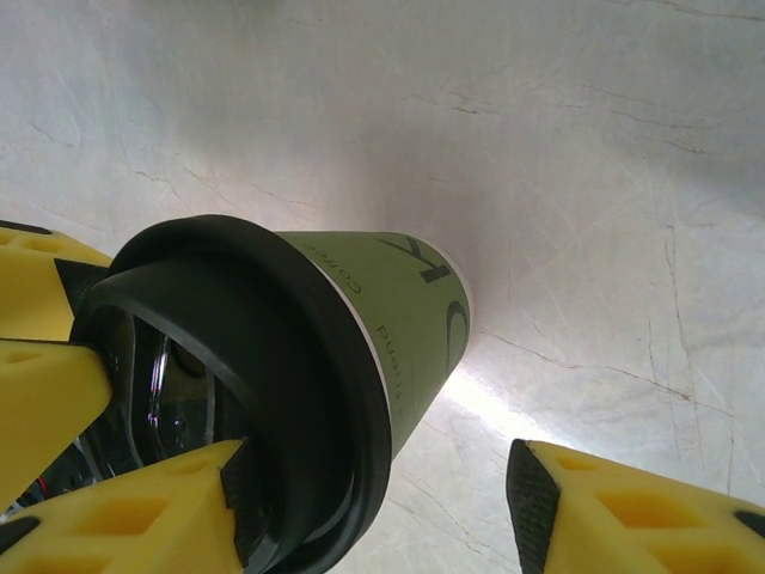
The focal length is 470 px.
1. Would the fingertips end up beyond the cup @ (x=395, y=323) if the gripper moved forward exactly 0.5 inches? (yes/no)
No
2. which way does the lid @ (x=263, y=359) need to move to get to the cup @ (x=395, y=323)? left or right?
Right
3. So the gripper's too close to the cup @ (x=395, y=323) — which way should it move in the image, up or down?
Down
